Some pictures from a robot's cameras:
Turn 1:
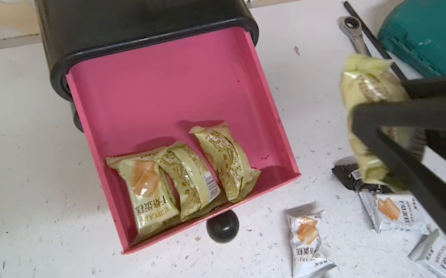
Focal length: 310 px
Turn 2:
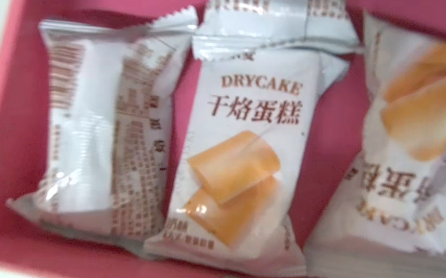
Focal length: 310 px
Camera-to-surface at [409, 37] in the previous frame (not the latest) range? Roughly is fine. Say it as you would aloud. fifty centimetres
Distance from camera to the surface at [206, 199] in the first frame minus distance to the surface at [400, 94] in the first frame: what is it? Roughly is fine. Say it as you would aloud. eleven centimetres
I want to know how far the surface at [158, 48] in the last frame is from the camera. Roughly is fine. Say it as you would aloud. twelve centimetres
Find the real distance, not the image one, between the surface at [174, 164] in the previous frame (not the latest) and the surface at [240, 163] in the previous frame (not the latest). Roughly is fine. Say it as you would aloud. six centimetres
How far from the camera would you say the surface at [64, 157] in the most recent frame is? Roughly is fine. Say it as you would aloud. eleven centimetres
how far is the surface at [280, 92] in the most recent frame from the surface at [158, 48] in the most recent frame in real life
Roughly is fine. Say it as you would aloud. five centimetres
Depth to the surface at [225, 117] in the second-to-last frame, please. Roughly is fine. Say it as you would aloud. thirty-two centimetres
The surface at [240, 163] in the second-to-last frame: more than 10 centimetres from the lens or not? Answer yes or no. yes
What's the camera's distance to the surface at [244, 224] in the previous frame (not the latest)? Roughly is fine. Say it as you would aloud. thirty-eight centimetres
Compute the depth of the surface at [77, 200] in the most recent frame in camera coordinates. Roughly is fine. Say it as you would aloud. ten centimetres
